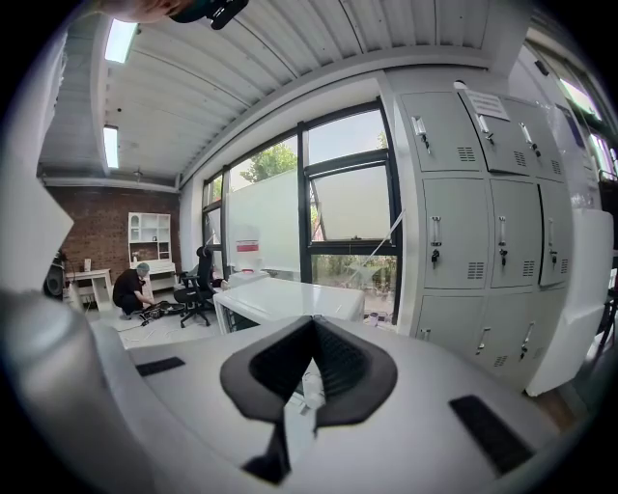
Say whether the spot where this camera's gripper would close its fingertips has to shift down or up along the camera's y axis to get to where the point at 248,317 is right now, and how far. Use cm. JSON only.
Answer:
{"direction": "down", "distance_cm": 13.2}

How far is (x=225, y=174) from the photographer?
2.422 meters

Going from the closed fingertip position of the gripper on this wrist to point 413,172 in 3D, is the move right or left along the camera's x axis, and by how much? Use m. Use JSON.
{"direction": "right", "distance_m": 0.402}

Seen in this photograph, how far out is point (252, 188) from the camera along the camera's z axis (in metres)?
2.098

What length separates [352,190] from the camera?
1414 mm

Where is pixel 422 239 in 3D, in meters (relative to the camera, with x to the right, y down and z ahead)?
(0.412, -0.022, 0.467)

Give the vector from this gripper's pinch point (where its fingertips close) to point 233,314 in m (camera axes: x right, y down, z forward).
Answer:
(-0.265, 0.185, 0.339)

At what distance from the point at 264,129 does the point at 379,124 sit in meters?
1.445

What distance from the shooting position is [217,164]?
235.5cm

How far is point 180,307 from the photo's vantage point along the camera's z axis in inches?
76.45

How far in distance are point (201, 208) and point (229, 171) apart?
1.240 meters

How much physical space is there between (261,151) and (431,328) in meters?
2.676

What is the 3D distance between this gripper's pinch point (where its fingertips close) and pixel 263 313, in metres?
0.271

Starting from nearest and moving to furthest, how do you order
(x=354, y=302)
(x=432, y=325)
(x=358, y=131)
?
1. (x=354, y=302)
2. (x=432, y=325)
3. (x=358, y=131)

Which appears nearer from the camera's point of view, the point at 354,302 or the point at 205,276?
the point at 354,302

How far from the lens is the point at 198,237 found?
112.99 inches

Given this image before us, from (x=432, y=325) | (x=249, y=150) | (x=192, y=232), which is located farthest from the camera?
(x=192, y=232)

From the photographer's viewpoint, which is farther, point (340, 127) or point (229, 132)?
point (229, 132)

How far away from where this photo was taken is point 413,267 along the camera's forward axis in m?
0.570

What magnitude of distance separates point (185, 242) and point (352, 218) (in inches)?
150.64

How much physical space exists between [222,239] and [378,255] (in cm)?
257.4

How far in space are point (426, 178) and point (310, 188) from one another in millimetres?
1297

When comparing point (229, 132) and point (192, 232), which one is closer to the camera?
point (229, 132)

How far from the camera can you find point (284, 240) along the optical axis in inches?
71.13

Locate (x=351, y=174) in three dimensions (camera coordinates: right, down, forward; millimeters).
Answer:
(417, -738, 1389)

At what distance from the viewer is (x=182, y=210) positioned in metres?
3.035

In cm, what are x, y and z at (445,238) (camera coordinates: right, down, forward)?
(49.1, -2.5, 42.4)
